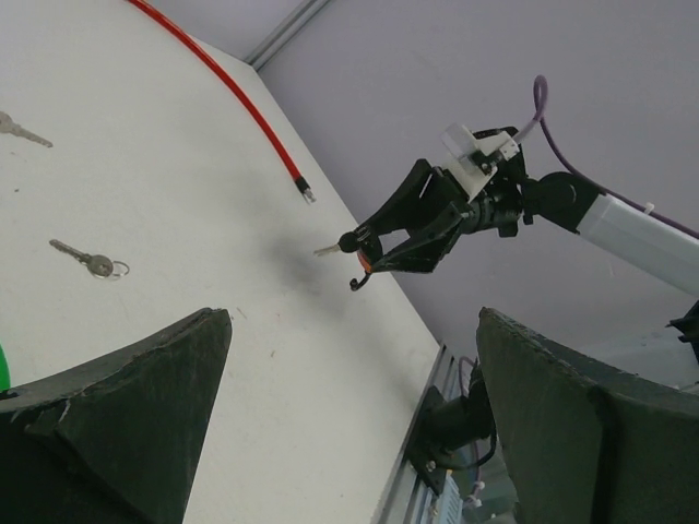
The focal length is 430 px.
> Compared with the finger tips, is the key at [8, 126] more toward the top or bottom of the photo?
top
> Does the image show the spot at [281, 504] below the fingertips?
yes
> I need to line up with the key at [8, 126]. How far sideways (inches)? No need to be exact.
left by 10 in
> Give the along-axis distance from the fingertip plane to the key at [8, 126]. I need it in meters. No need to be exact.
~0.20 m
